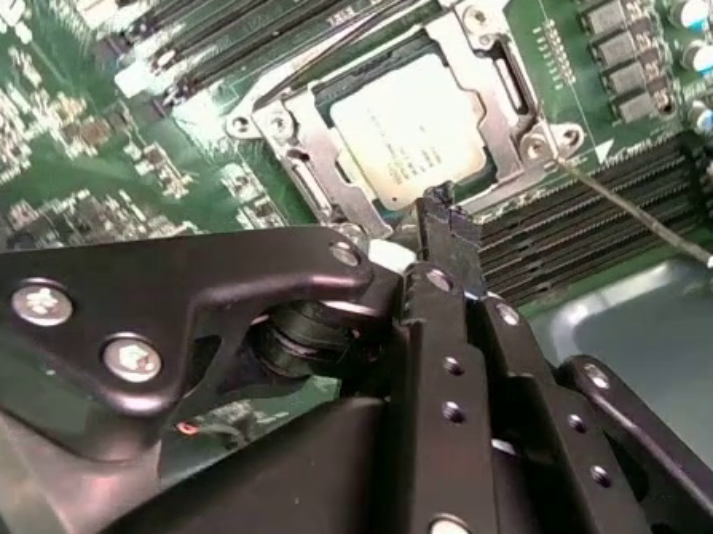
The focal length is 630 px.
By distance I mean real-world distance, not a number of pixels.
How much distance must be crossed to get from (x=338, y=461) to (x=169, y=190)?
168 mm

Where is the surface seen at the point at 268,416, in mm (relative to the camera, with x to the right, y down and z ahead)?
(-38, 66, 278)

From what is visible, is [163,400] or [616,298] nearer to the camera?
[163,400]

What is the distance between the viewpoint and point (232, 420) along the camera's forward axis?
279 millimetres

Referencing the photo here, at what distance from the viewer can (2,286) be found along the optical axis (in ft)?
0.23

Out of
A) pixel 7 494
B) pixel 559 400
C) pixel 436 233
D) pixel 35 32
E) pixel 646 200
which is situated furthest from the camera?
pixel 646 200

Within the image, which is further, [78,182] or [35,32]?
[78,182]

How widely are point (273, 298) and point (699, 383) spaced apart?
154mm

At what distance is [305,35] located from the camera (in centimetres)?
19.3

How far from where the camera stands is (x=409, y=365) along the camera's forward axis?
90mm

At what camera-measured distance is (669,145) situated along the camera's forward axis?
0.677 ft

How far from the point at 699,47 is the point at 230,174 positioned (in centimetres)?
15.5

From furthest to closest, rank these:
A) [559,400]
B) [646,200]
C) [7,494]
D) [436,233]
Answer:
[646,200], [436,233], [559,400], [7,494]

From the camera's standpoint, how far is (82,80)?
8.03 inches

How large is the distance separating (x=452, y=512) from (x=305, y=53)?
0.16m

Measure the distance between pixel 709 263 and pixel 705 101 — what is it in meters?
0.06

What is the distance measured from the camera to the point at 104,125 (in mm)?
212

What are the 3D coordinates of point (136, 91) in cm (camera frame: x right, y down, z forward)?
(-6.9, -5.5, 20.0)

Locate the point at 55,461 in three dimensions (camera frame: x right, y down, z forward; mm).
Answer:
(-32, 21, 68)

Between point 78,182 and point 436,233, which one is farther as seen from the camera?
point 78,182

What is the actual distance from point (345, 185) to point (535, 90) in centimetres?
6.9

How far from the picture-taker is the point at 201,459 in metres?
0.29

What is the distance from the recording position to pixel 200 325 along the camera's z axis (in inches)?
3.43
